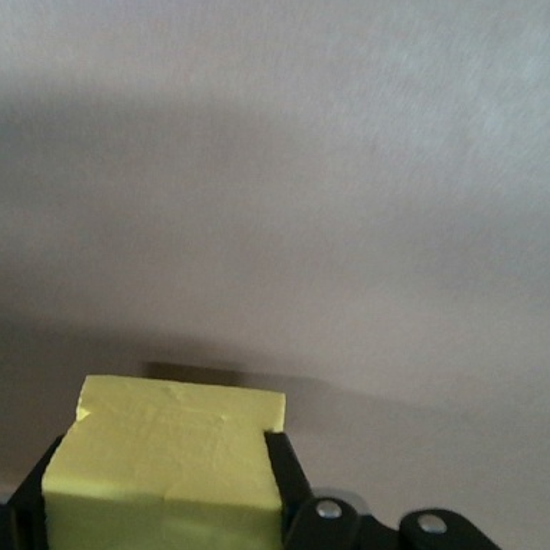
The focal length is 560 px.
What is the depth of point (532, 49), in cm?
16.7
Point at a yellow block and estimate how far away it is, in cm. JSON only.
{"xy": [162, 494], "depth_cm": 12.1}
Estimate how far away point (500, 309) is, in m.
0.187
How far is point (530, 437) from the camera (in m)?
0.197
